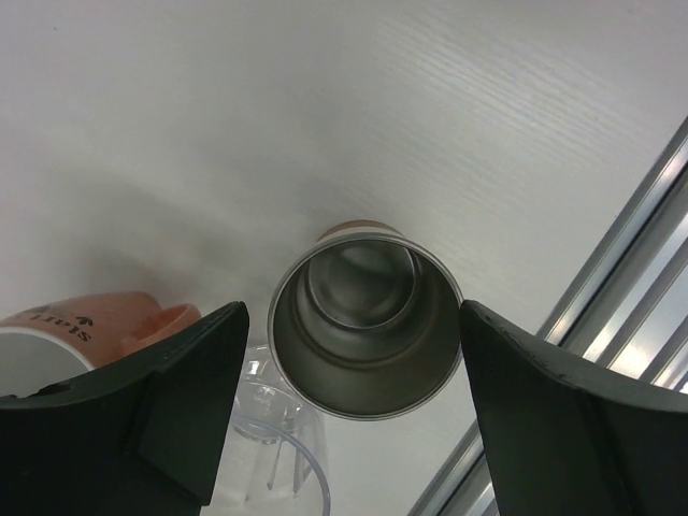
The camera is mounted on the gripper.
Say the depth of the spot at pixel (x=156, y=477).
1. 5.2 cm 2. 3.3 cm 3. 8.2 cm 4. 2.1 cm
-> 3. 8.2 cm
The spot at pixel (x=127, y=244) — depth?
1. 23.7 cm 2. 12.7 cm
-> 1. 23.7 cm
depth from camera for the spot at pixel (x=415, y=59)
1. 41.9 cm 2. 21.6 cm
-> 2. 21.6 cm
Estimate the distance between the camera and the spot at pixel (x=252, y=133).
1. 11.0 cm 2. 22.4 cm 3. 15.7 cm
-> 2. 22.4 cm
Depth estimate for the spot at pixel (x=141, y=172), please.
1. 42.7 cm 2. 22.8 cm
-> 2. 22.8 cm
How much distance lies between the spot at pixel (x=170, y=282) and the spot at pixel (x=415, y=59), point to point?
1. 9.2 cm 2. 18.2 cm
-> 2. 18.2 cm
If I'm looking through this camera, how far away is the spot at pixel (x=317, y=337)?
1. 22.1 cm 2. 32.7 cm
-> 1. 22.1 cm
